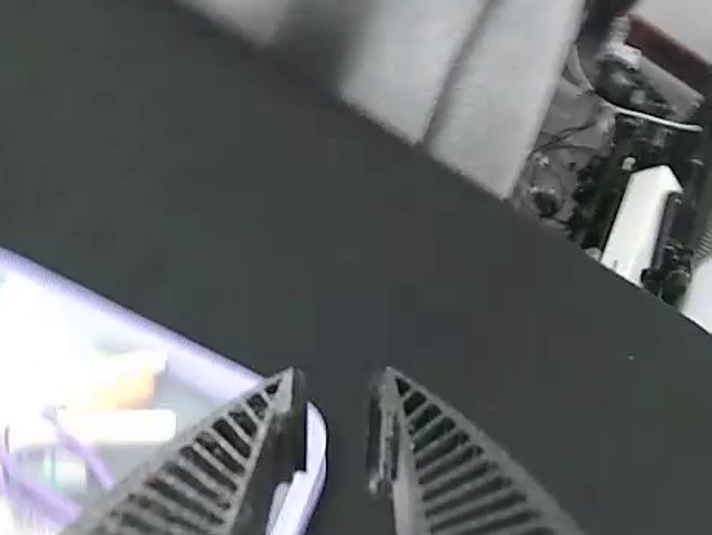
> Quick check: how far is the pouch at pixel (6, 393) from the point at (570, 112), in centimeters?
145.7 cm.
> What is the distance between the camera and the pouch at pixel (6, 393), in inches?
13.1 in.
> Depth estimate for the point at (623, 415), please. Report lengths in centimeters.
42.7 cm.
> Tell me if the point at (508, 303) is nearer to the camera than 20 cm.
No.
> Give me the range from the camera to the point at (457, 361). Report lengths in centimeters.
40.9 cm.
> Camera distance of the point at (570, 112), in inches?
61.9 in.
